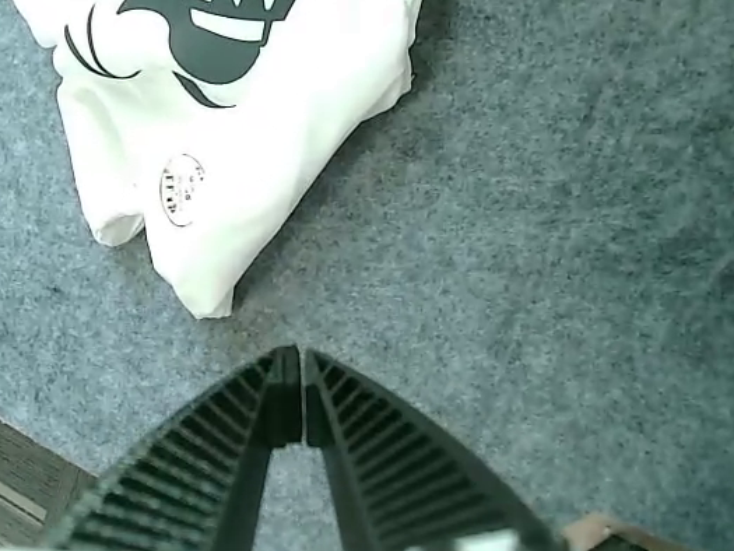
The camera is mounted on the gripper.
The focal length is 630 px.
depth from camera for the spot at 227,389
It's about 11.7 centimeters away.

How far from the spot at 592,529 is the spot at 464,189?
That's roughly 12.0 centimeters.

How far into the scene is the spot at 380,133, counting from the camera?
I'd estimate 23.1 centimeters.

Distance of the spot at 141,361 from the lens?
About 25.0 centimeters.

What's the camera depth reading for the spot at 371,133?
Somewhere near 23.2 centimeters.

